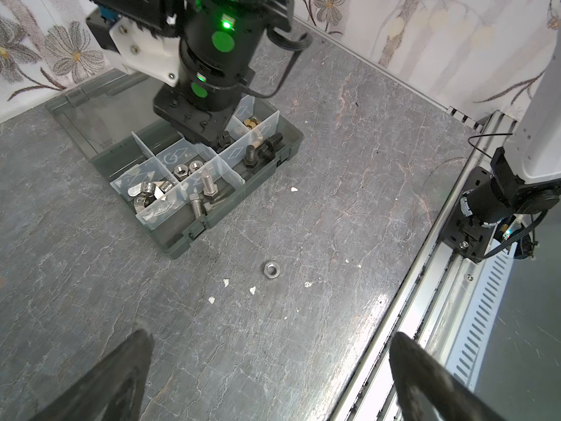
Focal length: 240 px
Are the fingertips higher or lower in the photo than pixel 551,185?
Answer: In the photo, the fingertips appear lower than pixel 551,185.
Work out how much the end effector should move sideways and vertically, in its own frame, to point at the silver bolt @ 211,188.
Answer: The in-plane displacement from the gripper axis to the silver bolt @ 211,188 amounts to 9.3 cm to the left and 6.8 cm down.
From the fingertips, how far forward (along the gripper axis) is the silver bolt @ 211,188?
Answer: About 30.4 cm, forward only.
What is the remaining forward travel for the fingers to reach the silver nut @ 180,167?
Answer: 34.4 cm in the pointing direction.
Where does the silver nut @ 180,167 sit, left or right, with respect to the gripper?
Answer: Hmm, left.
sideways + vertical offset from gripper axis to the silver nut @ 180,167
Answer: The alignment correction needed for the silver nut @ 180,167 in the gripper frame is 15.4 cm to the left and 4.7 cm down.
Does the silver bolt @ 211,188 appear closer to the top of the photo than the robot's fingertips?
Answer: Yes.
